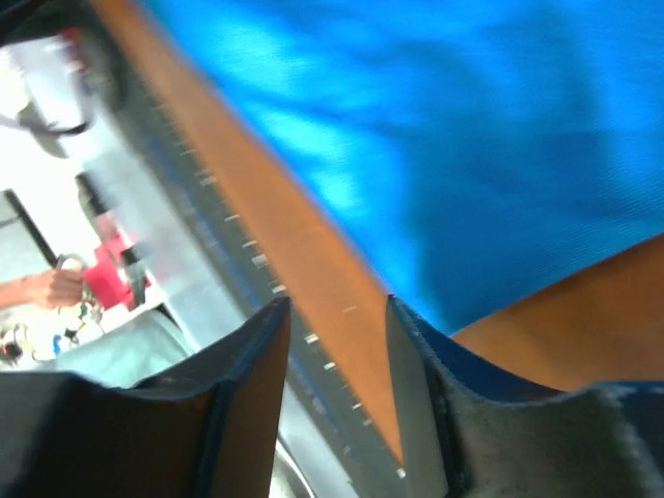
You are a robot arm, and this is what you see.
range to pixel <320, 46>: 0.135 m
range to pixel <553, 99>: 0.089 m
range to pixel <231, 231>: 0.297 m
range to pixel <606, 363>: 0.116 m
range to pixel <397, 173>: 0.138 m
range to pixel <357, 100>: 0.135 m
